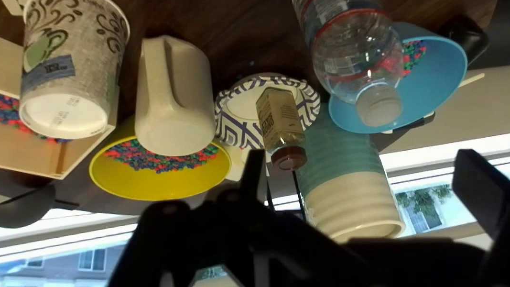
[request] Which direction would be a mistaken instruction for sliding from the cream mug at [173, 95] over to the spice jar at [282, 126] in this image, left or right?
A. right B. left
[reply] B
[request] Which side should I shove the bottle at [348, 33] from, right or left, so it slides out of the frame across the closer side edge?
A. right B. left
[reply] B
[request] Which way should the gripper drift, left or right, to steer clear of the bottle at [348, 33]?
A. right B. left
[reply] B
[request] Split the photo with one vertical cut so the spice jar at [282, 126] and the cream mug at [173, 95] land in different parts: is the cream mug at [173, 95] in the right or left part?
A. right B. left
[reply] B
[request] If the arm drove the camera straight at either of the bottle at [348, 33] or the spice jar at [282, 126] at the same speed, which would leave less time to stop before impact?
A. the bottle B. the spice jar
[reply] A
